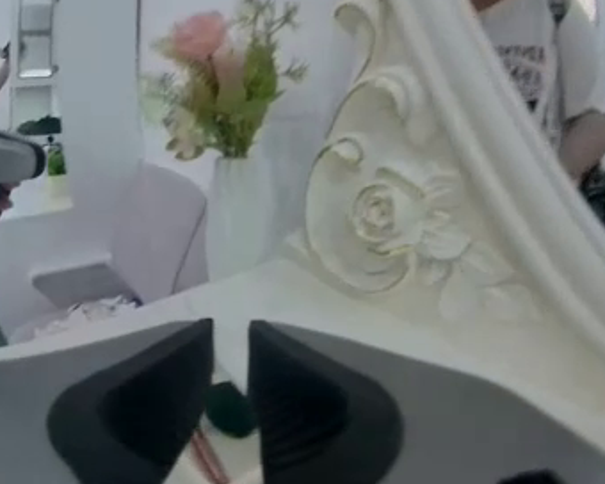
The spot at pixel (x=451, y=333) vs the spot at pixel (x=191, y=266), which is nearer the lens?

spot at pixel (x=451, y=333)

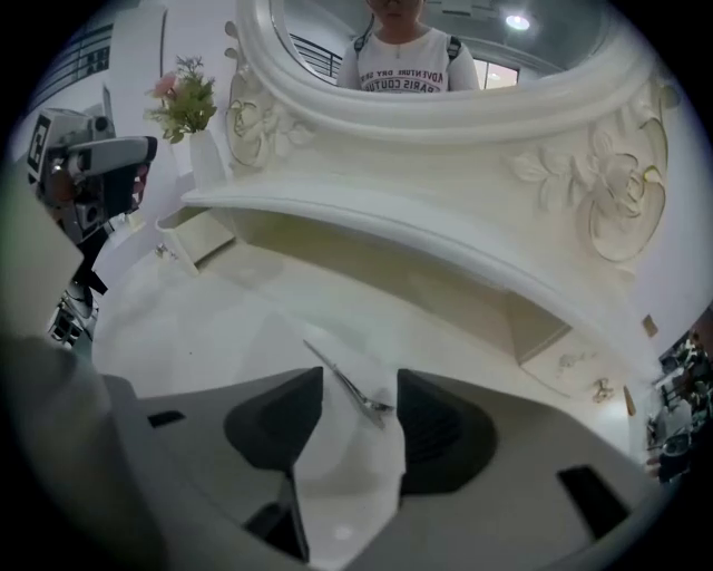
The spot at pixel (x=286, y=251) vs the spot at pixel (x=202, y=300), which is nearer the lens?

spot at pixel (x=202, y=300)

